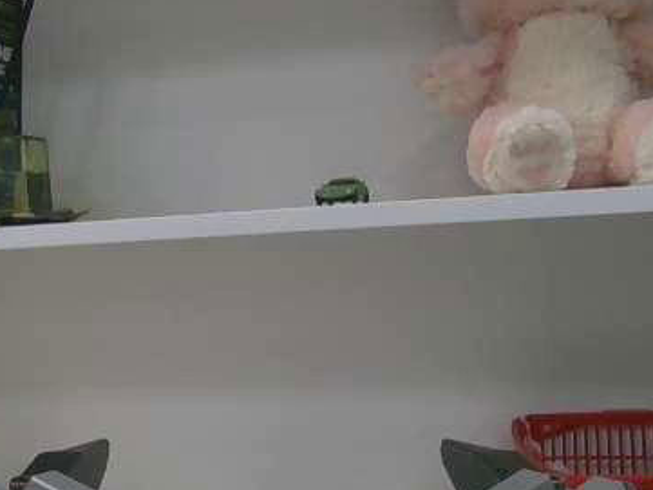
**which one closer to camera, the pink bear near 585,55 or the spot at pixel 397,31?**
pink bear near 585,55

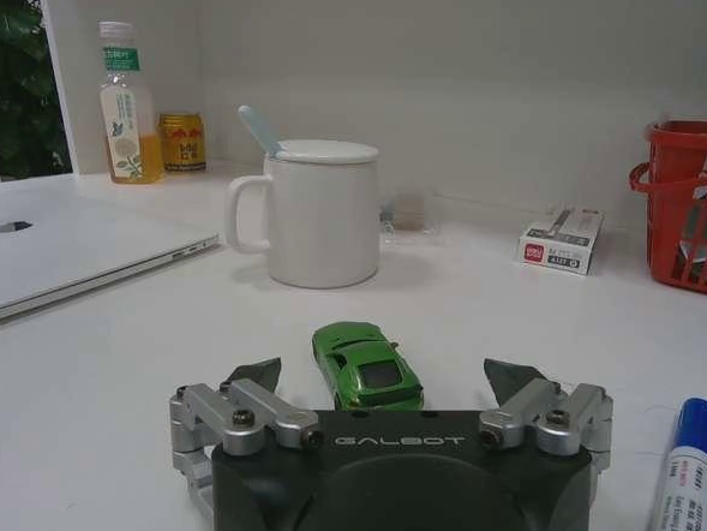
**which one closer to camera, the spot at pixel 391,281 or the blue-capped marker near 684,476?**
blue-capped marker near 684,476

